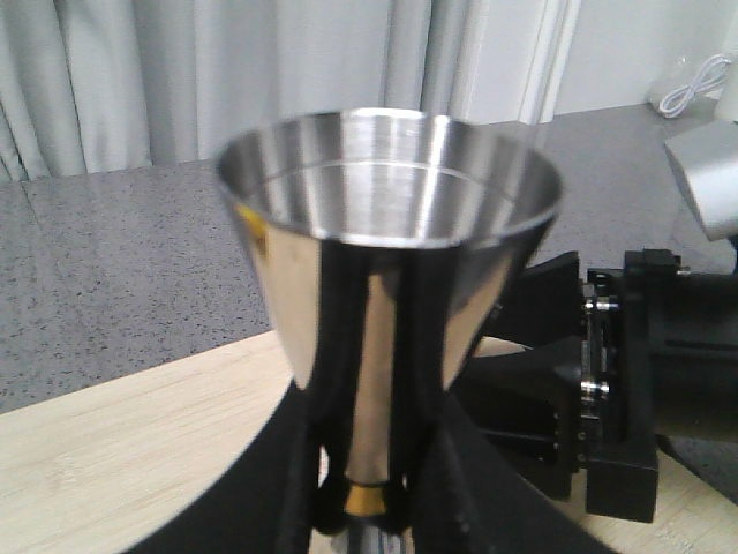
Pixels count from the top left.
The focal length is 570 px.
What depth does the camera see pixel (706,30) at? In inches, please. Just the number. 40.8
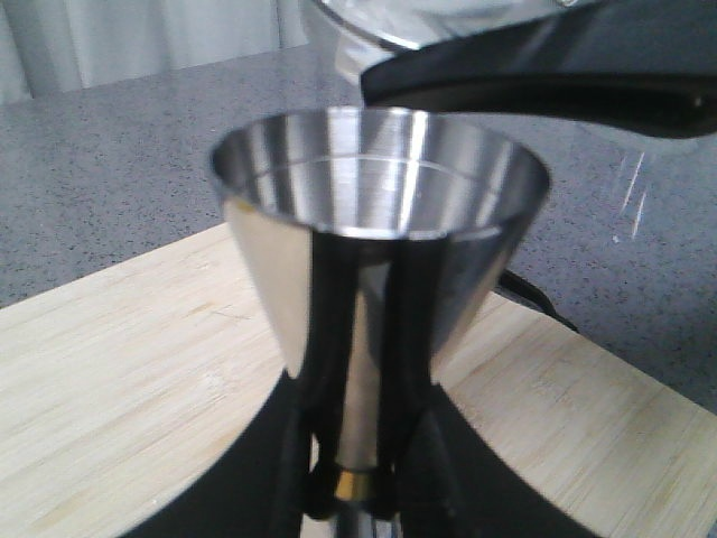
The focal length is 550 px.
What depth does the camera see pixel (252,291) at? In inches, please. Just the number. 11.5
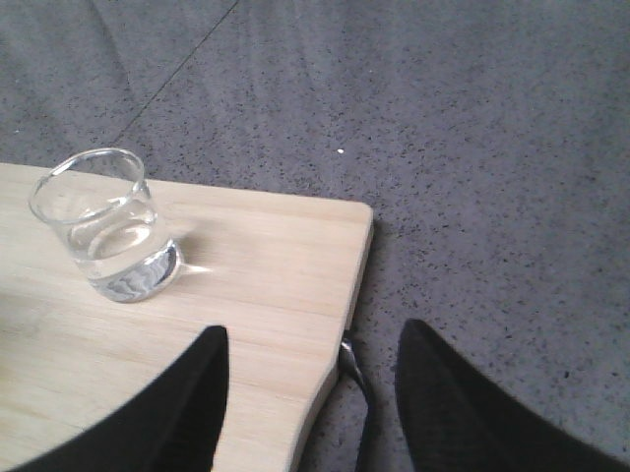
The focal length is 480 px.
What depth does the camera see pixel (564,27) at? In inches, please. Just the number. 16.8
